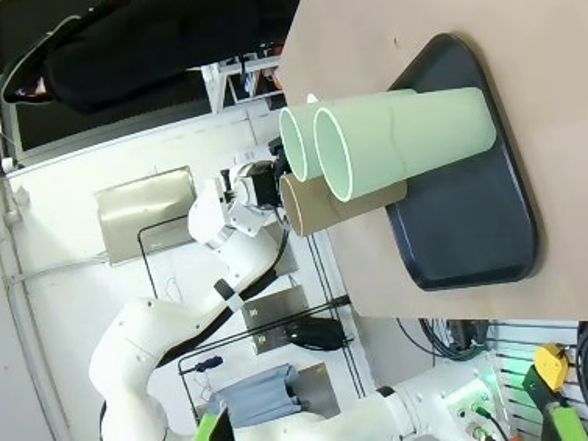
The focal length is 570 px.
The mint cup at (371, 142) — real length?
6.6 inches
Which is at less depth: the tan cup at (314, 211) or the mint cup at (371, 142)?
the mint cup
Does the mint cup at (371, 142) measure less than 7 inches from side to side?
yes
